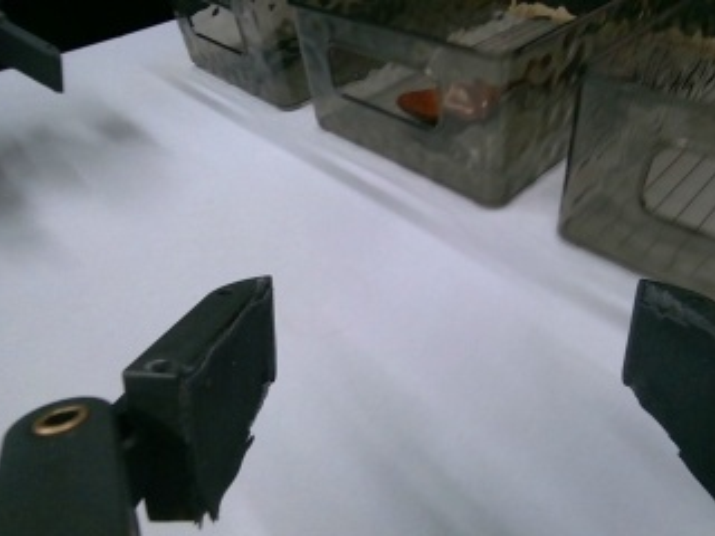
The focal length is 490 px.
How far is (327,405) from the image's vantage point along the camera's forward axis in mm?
172

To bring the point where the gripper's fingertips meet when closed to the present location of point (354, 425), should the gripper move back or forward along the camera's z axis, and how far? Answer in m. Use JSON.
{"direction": "forward", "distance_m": 0.054}

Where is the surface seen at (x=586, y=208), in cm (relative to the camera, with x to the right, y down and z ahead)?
(9.5, -2.5, 19.4)

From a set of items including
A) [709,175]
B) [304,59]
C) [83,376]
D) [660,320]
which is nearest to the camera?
[660,320]

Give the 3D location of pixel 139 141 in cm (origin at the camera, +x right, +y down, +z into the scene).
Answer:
(-14.9, -8.7, 34.7)

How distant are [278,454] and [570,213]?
0.150 m

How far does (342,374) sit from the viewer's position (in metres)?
0.181

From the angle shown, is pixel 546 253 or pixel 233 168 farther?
pixel 233 168

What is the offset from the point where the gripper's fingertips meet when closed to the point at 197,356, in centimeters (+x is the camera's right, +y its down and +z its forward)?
(-4.1, 0.6, -4.3)

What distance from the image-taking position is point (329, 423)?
0.168m

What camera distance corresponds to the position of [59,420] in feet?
0.210

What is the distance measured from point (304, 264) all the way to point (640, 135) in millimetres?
146

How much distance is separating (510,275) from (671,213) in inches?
3.38

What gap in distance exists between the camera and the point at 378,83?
343mm

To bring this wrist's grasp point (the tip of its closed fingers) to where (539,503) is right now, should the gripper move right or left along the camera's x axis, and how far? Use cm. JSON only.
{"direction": "right", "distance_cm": 3.4}

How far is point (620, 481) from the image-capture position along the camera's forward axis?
135 mm

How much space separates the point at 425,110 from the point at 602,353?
169 millimetres

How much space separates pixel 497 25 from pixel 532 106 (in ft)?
0.762

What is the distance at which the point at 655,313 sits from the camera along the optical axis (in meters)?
0.084

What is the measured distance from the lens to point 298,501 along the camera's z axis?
0.493 ft

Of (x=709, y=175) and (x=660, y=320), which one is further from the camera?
(x=709, y=175)

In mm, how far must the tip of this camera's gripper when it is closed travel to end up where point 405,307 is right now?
88

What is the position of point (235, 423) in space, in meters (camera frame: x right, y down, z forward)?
(-0.019, 0.025, 0.079)

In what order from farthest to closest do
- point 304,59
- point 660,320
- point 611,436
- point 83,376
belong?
point 304,59, point 83,376, point 611,436, point 660,320

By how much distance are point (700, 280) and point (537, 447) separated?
0.302 feet

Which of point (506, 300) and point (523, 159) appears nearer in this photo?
point (506, 300)

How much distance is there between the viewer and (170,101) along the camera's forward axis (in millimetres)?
390
